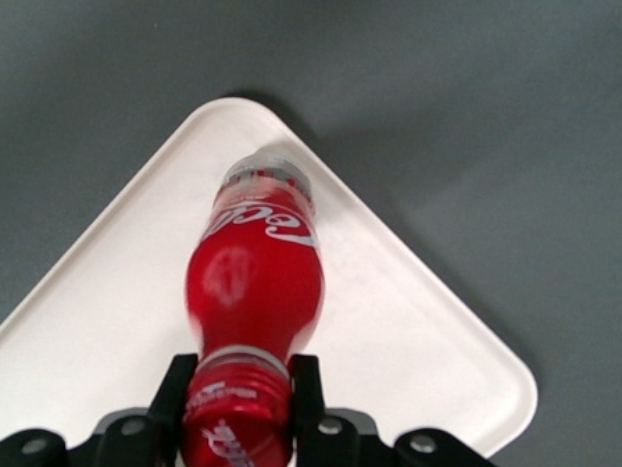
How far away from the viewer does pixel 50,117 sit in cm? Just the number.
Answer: 29.6
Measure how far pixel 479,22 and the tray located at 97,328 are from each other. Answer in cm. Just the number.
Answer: 28.4
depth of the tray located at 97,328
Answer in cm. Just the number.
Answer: 33.2
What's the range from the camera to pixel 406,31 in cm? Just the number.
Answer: 27.8
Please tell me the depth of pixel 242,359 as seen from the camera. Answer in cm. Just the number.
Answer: 13.2
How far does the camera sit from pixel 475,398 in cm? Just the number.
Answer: 33.3
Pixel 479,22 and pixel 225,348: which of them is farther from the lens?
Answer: pixel 479,22
